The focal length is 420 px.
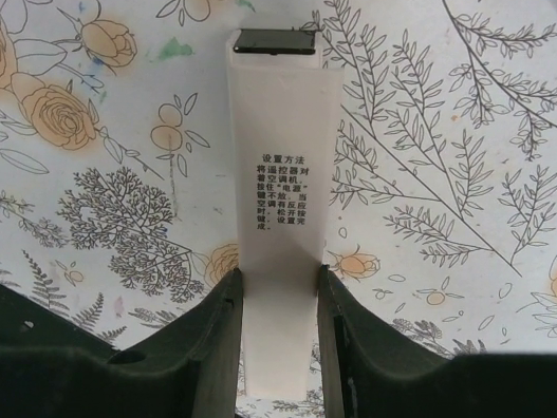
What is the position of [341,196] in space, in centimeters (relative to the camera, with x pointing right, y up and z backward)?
(2.7, 0.5, -17.8)

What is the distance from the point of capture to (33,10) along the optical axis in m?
0.144

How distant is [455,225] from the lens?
18.2cm

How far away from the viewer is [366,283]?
0.206 metres

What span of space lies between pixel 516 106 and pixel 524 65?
0.047ft

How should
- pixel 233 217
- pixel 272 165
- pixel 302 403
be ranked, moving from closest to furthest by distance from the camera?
1. pixel 272 165
2. pixel 233 217
3. pixel 302 403

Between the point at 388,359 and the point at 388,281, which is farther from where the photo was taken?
the point at 388,281

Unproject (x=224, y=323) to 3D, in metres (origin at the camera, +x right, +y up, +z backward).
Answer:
(-0.012, -0.027, -0.095)

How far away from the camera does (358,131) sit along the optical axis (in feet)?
0.528

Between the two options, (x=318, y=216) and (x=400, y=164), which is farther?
(x=400, y=164)

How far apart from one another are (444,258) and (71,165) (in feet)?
0.566

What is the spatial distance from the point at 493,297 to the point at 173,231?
16.2 cm

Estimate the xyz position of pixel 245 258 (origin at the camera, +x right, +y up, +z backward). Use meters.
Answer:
(-0.011, -0.017, -0.139)

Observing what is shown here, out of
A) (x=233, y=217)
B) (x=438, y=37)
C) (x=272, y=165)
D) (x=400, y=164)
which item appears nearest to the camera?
(x=272, y=165)

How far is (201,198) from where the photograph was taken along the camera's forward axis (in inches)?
7.26

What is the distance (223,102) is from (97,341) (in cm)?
17.9

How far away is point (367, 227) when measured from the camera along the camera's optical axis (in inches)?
7.34

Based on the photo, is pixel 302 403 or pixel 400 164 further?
pixel 302 403

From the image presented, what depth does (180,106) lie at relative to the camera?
0.160m

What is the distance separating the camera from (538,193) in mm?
170

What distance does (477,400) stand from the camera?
1.23 inches

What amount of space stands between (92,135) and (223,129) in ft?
0.179

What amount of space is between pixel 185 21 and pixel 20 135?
0.286ft
